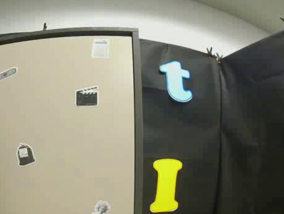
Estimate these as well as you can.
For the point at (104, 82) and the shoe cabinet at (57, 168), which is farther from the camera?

point at (104, 82)

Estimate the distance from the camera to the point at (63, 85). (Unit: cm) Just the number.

41.1

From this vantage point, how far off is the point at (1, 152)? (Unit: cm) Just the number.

34.6

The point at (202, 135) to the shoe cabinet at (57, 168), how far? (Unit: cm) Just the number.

94.8

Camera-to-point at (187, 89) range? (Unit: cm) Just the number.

121.1

